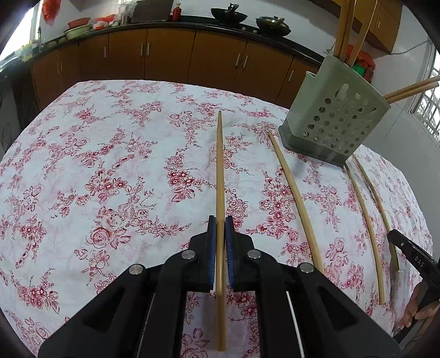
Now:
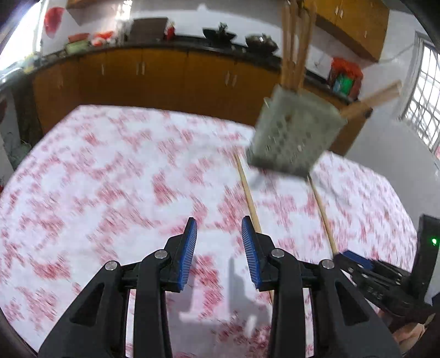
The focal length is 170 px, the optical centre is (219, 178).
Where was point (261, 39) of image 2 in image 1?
[273, 21]
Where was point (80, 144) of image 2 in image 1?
[72, 122]
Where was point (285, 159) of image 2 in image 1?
[326, 143]
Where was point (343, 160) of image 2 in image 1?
[368, 150]
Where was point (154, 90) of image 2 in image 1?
[160, 71]
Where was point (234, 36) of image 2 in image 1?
[245, 17]
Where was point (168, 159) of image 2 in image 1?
[185, 136]
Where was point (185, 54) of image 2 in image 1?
[193, 34]
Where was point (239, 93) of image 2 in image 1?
[250, 74]
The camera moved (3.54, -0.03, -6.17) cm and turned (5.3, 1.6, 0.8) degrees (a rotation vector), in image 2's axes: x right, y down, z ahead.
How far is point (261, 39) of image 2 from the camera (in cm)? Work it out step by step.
In image 1: (273, 21)
Lens distortion: too large to triangulate
Depth ≈ 105.8 cm
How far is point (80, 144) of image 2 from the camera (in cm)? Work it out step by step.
In image 1: (72, 122)
Lens distortion: too large to triangulate
Depth ≈ 23.0 cm
